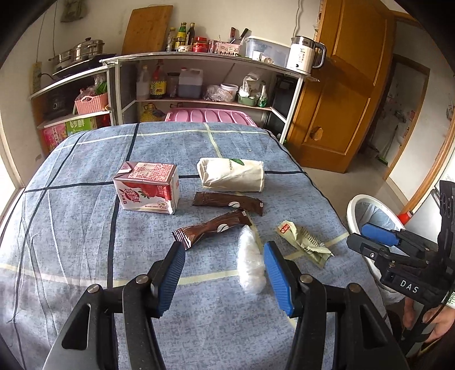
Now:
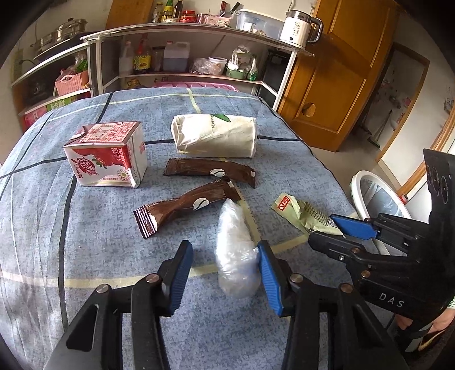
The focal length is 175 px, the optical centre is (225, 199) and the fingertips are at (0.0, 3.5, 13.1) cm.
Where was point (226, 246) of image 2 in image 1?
[245, 257]
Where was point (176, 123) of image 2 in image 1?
[202, 164]
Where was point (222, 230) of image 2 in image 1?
[241, 245]
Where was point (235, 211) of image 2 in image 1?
[251, 233]
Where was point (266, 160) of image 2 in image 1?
[272, 193]
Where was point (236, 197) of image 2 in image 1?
[248, 223]
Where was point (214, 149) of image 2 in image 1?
[232, 186]
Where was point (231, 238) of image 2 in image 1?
[248, 251]
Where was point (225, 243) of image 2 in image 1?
[244, 255]
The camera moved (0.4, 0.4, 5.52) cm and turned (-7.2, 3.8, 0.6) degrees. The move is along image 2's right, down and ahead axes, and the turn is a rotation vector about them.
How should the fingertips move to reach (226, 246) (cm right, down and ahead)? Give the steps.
In image 1: (245, 257)
Lens distortion: too large to triangulate
Depth by eye ≈ 11.0 cm
Right of the camera = (x − centre x) × depth ÷ focal length = (226 − 225) × 11.0 ÷ 175 = 0.1 cm
Down from the camera = (y − centre y) × depth ÷ focal length = (246 − 199) × 11.0 ÷ 175 = 3.0 cm
From the fingertips = (right, down, depth) − fingertips = (0.1, 3.0, 11.0) − (0.0, 3.5, 13.1) = (0.1, -0.5, -2.1) cm
Between the fingers? yes
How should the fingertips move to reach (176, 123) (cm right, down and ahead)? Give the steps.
In image 1: (202, 164)
Lens distortion: too large to triangulate
Depth by eye ≈ 16.3 cm
Right of the camera ≈ -5.0 cm
Down from the camera ≈ -7.8 cm
From the fingertips = (right, down, depth) − fingertips = (-5.0, -7.8, 16.3) − (0.0, 3.5, 13.1) = (-5.0, -11.3, 3.2) cm
Between the fingers? no
